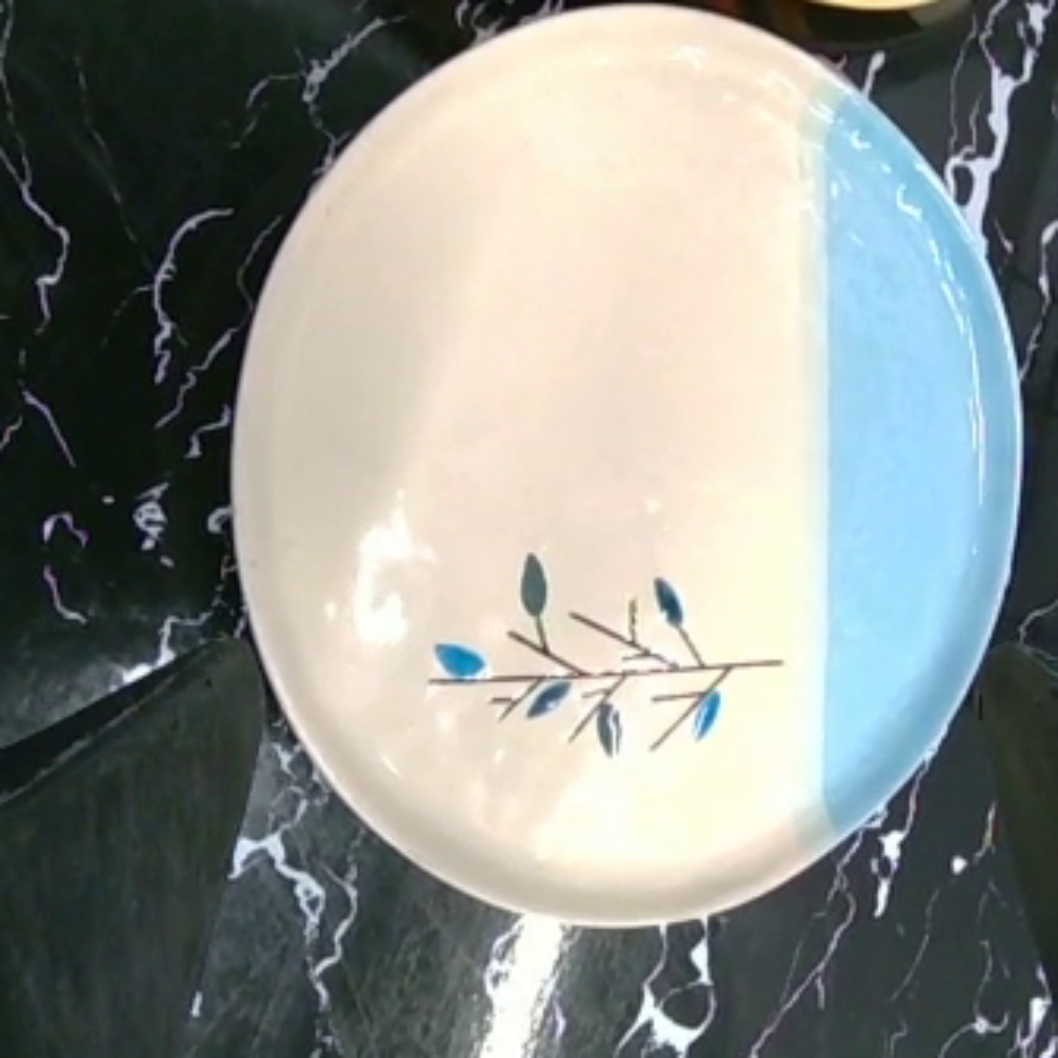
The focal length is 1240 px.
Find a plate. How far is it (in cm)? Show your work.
Location: (626, 456)
Edge pixels: (626, 7), (626, 926)
Span in the image = 926 - 7 = 919 px
Real span ≈ 20.5 cm
Depth = focal length · real span / span in the image = 1240 · 20.5 / 919 = 27.7 cm
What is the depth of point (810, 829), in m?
0.312
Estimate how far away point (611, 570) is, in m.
0.281
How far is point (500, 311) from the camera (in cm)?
26.2
